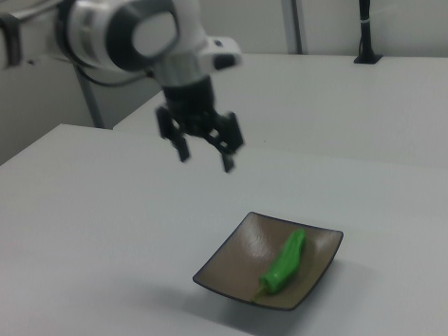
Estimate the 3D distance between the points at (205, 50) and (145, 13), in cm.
12.4
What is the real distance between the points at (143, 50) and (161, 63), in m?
0.087
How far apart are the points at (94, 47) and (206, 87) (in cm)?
18.9
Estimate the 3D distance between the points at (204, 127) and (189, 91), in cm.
7.2
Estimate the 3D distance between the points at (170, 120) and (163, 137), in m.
0.031
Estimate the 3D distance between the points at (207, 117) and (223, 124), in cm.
3.1
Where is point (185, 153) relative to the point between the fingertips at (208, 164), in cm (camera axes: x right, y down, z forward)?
-3.9, -1.9, 1.4
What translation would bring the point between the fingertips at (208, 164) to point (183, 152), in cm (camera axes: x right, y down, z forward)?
-4.2, -2.1, 0.9
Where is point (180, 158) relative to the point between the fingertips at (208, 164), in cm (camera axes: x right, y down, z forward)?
-4.7, -1.1, 1.1
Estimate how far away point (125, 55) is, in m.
0.701
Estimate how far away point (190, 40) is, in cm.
78.6
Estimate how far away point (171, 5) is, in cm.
73.8
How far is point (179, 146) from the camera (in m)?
0.946
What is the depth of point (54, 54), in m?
0.760
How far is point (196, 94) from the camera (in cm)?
83.4
